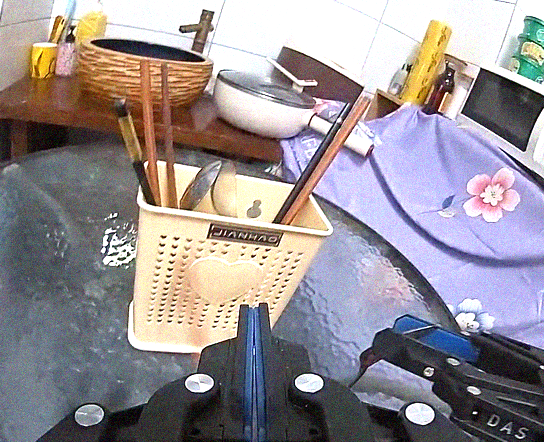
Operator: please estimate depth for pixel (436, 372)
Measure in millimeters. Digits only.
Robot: 156
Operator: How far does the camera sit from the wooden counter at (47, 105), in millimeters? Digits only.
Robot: 704
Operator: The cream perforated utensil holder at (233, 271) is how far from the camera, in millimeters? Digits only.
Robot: 263
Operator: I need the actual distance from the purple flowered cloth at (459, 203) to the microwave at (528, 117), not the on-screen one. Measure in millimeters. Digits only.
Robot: 354
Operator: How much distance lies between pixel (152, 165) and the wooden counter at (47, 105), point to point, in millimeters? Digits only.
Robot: 675
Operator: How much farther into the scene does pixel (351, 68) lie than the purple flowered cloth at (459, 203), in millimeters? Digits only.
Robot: 255
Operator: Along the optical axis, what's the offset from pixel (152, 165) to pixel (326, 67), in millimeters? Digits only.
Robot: 769
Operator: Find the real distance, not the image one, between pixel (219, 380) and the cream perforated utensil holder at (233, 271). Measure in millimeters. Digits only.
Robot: 181
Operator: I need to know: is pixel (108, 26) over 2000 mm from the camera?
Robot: No
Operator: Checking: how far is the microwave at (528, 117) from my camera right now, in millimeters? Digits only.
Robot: 805
